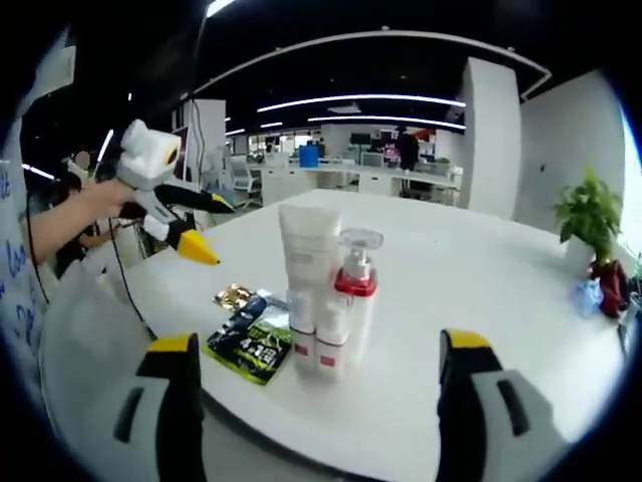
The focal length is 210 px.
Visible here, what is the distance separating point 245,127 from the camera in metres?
4.78

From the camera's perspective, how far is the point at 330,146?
4.99 metres

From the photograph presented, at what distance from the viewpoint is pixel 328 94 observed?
3.98 metres

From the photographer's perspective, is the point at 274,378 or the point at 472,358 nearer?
the point at 472,358

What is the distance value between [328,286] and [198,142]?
4222 mm

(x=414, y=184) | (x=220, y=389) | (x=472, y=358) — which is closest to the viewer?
(x=472, y=358)

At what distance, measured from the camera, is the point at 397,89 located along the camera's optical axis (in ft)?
11.13

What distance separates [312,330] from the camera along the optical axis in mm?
179

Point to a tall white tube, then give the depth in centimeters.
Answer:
[306, 245], 18.7 centimeters

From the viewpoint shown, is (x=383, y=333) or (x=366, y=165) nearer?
(x=383, y=333)

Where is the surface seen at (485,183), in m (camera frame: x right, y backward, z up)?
(2.013, -1.909, 0.692)

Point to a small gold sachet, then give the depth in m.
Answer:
(232, 295), 0.351 m

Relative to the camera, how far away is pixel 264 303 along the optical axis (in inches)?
13.15

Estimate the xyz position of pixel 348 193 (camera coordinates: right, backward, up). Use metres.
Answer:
(0.166, -1.169, 0.266)

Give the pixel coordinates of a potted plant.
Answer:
[586, 216]

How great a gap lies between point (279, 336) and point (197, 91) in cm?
506.2

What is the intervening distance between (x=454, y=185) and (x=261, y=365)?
8.757 ft

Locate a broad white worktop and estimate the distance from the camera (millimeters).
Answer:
(482, 272), 391 millimeters

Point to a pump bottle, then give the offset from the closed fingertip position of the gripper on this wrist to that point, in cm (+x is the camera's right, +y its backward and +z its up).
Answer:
(354,301), offset (1.9, -4.7, 0.3)

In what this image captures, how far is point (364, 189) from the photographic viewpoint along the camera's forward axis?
2434 mm

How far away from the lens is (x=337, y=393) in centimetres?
18.9

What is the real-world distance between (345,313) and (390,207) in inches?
32.33
